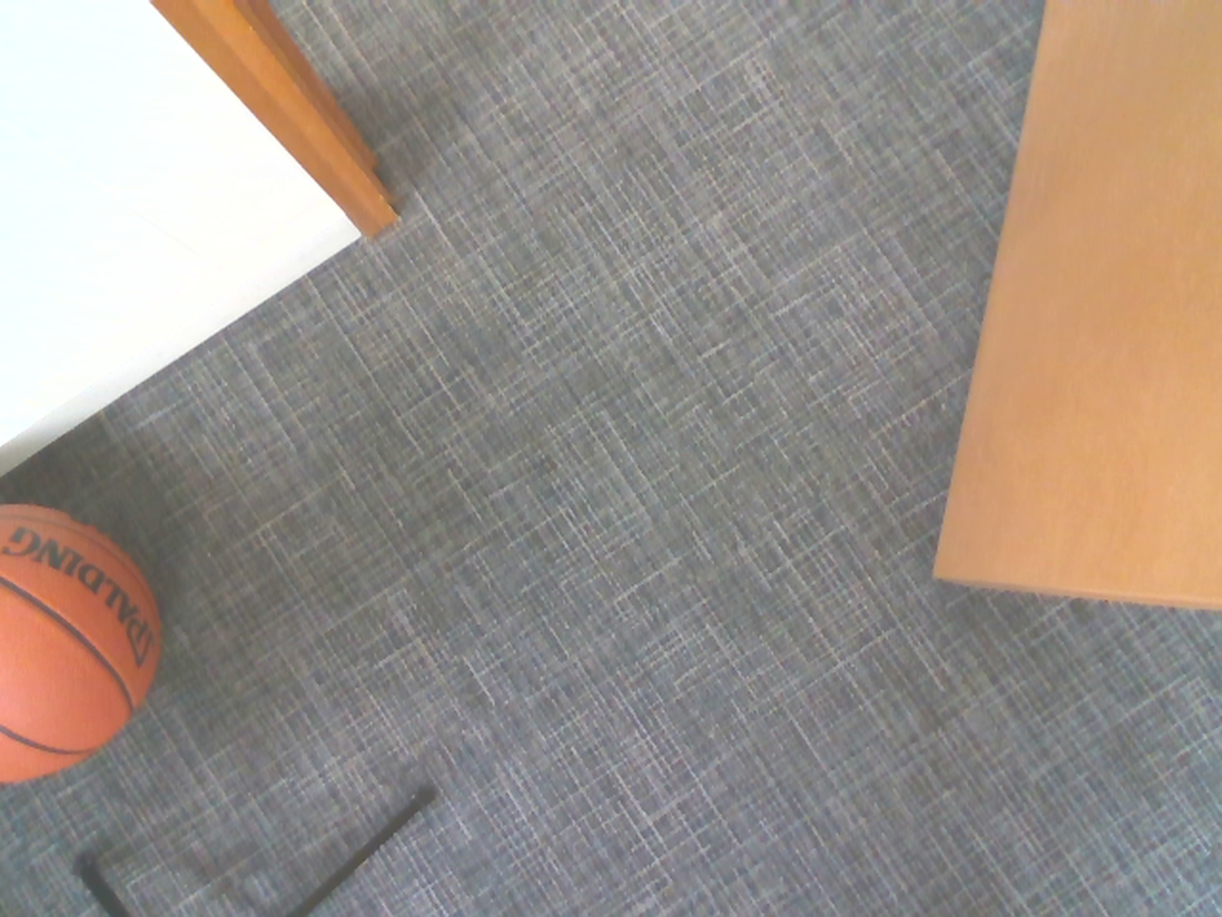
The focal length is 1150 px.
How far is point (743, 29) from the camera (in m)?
1.101
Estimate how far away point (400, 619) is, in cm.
106.6
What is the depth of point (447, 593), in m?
1.066
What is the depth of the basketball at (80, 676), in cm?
93.5
